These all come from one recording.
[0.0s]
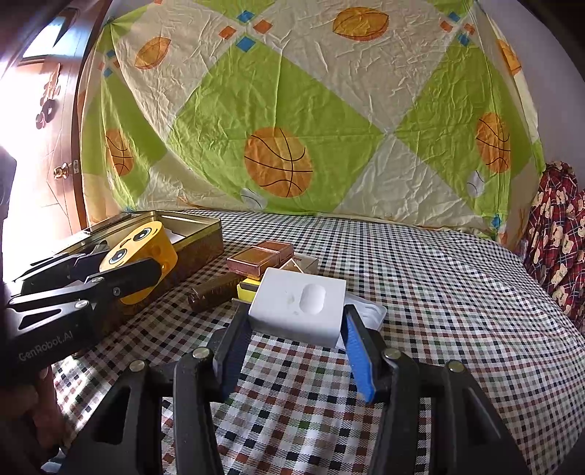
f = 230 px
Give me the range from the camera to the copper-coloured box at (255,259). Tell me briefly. Roughly 22.5 cm.
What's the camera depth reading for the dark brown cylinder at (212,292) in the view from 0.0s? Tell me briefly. Somewhere near 21.4 cm.
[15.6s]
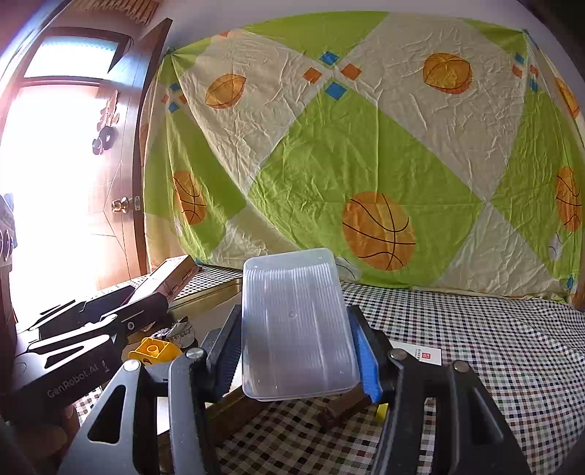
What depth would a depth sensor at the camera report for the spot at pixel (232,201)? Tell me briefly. Somewhere near 55.3 cm.
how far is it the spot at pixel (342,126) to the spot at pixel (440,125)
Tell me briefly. Around 20.8 cm.
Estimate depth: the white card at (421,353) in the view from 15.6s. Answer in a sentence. It's roughly 21.3 cm from the lens.
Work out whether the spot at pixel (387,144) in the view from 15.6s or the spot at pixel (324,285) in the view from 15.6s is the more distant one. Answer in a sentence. The spot at pixel (387,144) in the view from 15.6s, it's more distant.
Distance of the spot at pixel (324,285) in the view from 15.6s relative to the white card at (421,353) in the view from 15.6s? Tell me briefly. About 19.3 cm.
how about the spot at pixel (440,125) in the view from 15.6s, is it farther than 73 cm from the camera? No.
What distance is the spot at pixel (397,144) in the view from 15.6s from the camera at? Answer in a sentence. The depth is 37.1 cm.
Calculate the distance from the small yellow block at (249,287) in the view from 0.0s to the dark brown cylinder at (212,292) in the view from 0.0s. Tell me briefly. About 4.0 cm apart.
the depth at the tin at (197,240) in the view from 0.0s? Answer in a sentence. It's 27.8 cm away.
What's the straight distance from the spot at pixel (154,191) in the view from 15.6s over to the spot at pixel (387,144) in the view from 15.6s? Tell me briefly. About 69.6 cm apart.
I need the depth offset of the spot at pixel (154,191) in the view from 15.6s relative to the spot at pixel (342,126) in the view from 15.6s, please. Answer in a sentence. It's 22.4 cm deeper.
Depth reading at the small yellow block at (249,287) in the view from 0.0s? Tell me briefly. 21.0 cm or so.
